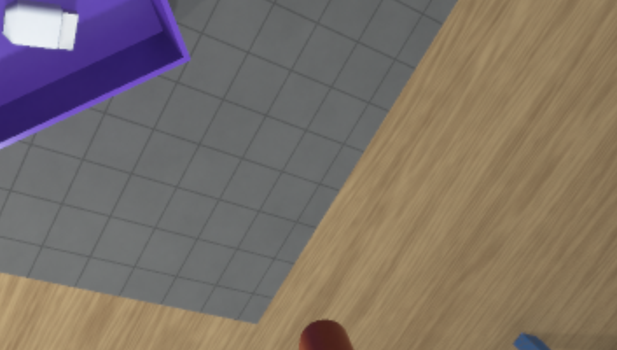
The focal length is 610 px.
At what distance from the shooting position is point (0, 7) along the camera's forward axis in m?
0.317

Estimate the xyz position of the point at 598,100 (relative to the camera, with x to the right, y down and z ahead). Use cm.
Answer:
(73.3, -20.8, 180.6)

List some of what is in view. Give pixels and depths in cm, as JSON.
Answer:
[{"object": "plug", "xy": [39, 25], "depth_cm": 31.5}]

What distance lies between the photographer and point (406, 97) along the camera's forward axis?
4.967ft

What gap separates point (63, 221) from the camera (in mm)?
411

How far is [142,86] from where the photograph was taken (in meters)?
0.386

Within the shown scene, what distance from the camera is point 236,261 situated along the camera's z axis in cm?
50.0

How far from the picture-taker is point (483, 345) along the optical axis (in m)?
2.176

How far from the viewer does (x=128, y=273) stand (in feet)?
1.508

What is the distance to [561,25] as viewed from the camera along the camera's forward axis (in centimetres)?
160.9
